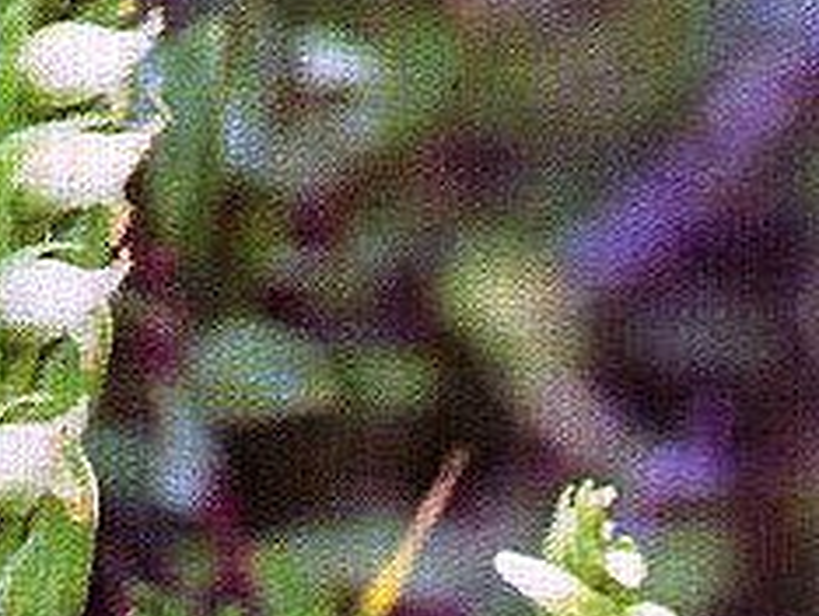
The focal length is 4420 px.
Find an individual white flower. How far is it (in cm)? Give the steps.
Position in the image: (75, 166)
Edge pixels: (15, 176), (152, 141)
Span in the image = sqrt((152 - 15)^2 + (176 - 141)^2) = 141 px
Actual span: about 1.0 cm
Depth = focal length * actual span / span in the image = 4420 * 1.0 / 141 = 31.3 cm
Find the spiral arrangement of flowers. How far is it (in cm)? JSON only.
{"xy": [26, 103], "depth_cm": 32.9}
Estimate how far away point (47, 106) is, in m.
0.33
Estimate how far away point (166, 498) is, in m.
0.45
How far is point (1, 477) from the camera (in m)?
0.33
